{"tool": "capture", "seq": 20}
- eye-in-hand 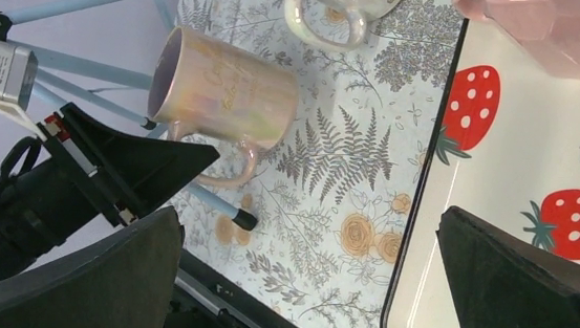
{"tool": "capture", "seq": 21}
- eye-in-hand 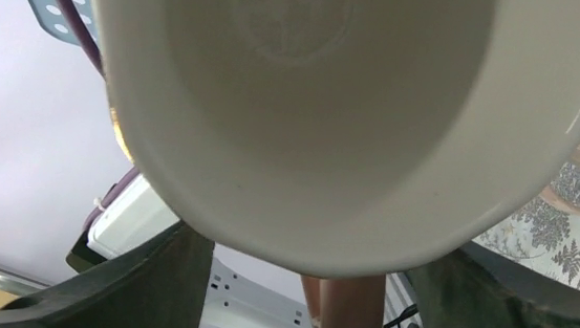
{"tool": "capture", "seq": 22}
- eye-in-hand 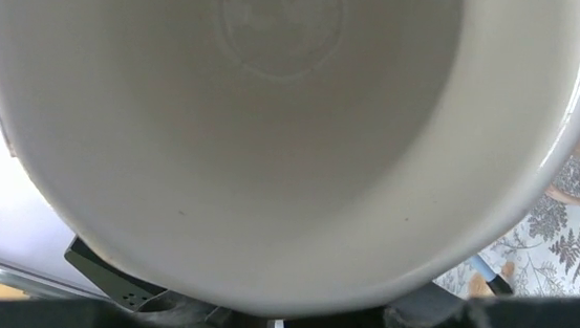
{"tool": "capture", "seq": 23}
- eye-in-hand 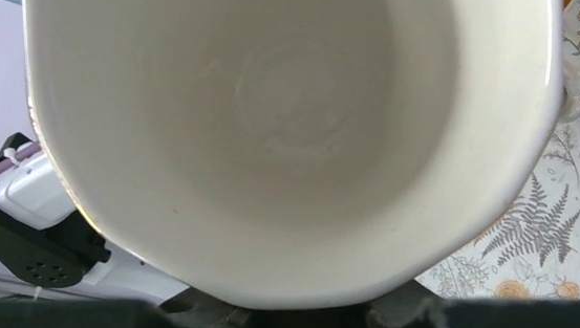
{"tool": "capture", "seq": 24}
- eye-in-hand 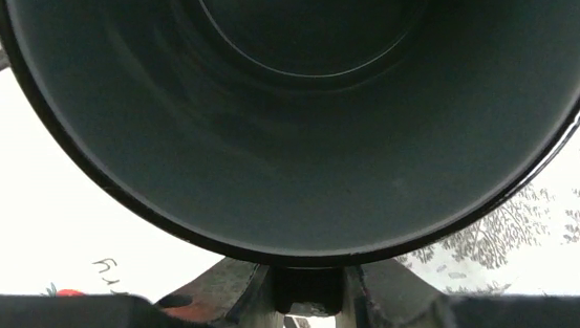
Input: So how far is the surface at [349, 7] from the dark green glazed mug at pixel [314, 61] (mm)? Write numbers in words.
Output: nineteen millimetres
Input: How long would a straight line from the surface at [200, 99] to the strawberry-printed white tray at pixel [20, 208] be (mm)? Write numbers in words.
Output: two hundred nineteen millimetres
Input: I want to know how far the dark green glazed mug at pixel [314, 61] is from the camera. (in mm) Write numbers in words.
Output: one hundred forty millimetres
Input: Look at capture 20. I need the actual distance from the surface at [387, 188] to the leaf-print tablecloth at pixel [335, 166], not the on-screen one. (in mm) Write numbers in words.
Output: sixty-eight millimetres
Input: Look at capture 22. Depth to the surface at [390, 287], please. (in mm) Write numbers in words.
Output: seventy-three millimetres
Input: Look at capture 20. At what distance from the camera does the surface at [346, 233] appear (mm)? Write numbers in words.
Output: four hundred thirty-two millimetres
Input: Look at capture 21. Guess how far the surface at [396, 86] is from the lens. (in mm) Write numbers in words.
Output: one hundred eight millimetres
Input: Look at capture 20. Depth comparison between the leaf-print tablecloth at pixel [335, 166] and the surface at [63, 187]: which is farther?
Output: the leaf-print tablecloth at pixel [335, 166]
